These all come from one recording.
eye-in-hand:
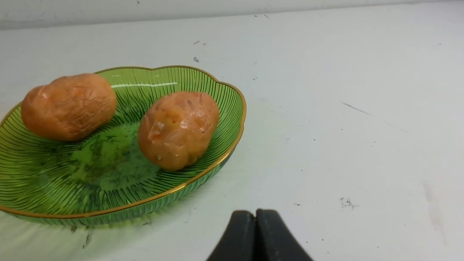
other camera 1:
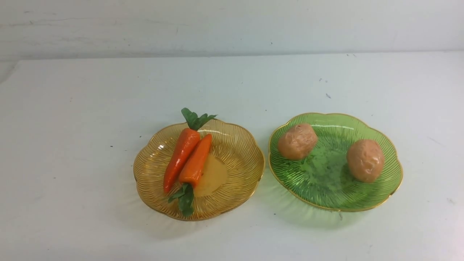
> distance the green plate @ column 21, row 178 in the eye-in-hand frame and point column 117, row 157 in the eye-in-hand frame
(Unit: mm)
81 millimetres
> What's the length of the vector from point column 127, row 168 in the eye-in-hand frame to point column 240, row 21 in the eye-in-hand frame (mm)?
397 millimetres
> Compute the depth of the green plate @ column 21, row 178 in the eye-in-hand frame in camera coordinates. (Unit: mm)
348 millimetres
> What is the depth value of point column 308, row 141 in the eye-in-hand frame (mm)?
397 millimetres
